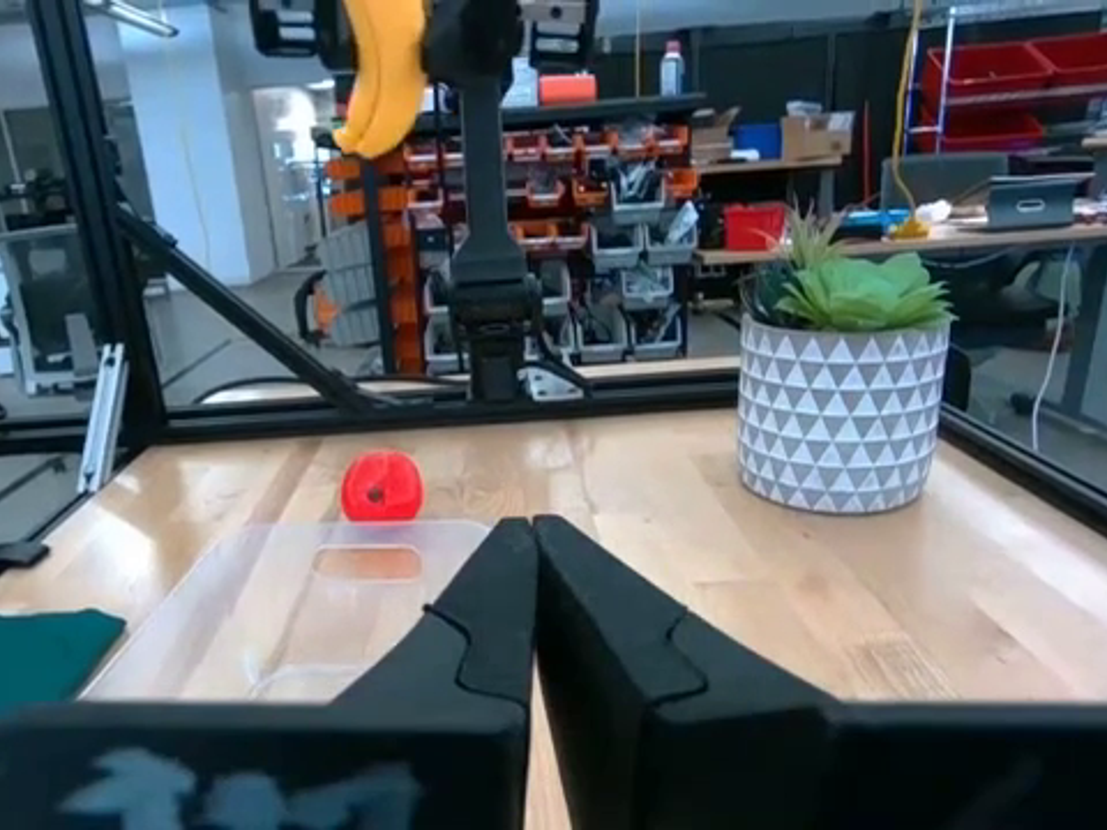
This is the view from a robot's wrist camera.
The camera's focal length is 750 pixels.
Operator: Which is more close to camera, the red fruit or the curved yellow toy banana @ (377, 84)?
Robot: curved yellow toy banana
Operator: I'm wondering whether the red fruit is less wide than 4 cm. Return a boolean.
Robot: false
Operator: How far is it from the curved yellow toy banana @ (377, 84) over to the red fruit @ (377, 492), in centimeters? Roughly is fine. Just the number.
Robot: 28
